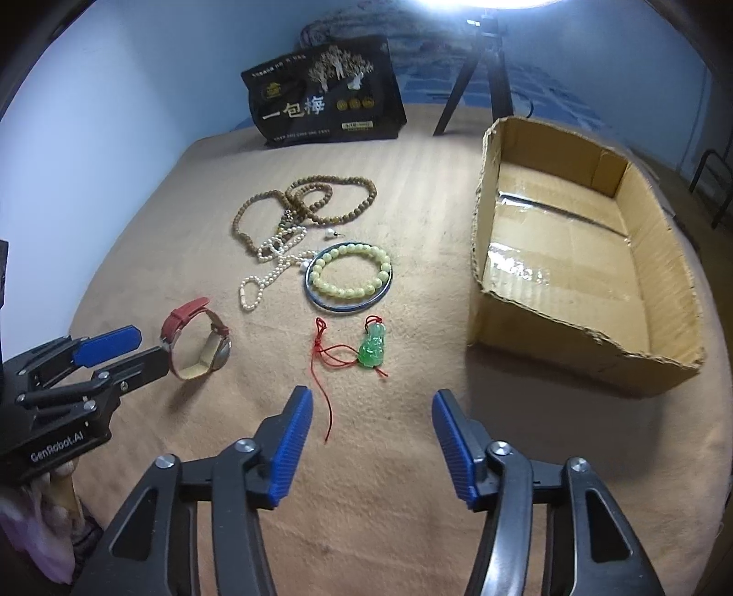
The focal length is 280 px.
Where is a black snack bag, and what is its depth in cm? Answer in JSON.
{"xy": [329, 91], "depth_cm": 30.3}
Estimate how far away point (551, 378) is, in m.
0.153
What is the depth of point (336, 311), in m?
0.205
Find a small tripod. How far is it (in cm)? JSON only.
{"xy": [500, 106], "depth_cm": 23.1}
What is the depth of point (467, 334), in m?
0.170
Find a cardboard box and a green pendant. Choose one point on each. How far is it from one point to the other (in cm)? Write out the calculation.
Cardboard box: pixel (584, 278), depth ≈ 17.6 cm
Green pendant: pixel (372, 346), depth ≈ 18.3 cm
Difference across the image ≈ 17.7 cm
Depth difference = 18.3 - 17.6 = 0.7 cm
Straight-line distance = sqrt(difference across the image^2 + depth difference^2) = sqrt(17.7^2 + 0.7^2) = 17.7 cm
